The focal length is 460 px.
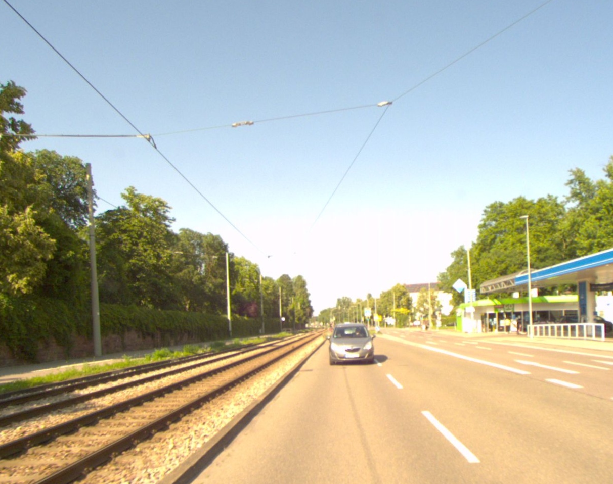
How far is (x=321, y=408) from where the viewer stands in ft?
29.2

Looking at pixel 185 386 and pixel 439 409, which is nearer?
pixel 439 409

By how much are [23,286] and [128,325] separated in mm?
10647

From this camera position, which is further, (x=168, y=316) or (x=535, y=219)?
(x=535, y=219)

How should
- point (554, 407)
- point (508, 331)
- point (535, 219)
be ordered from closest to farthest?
point (554, 407) < point (508, 331) < point (535, 219)

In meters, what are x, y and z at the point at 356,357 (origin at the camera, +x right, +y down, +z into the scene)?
(2.05, 4.65, 17.80)

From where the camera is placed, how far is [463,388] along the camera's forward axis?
10.5 metres

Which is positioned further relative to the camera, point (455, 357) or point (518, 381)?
point (455, 357)

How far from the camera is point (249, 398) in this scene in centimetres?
1036

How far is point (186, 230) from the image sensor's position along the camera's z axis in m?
71.5

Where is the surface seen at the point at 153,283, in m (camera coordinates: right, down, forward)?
(-12.92, 3.77, 40.41)

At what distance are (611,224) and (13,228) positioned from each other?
59.5m

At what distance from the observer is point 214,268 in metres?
72.6

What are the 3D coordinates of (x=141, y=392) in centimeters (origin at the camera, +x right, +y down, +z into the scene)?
(-450, 419, 1246)

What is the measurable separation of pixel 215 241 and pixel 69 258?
48.0m

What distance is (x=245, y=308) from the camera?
7698 cm

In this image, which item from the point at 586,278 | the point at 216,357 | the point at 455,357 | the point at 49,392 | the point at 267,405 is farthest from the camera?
the point at 586,278

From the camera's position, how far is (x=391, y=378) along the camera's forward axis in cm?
1327

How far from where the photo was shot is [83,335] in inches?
969

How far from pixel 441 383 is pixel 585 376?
433cm

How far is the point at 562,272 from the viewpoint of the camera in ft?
106

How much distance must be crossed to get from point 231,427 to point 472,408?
14.6ft

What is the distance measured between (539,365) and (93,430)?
569 inches
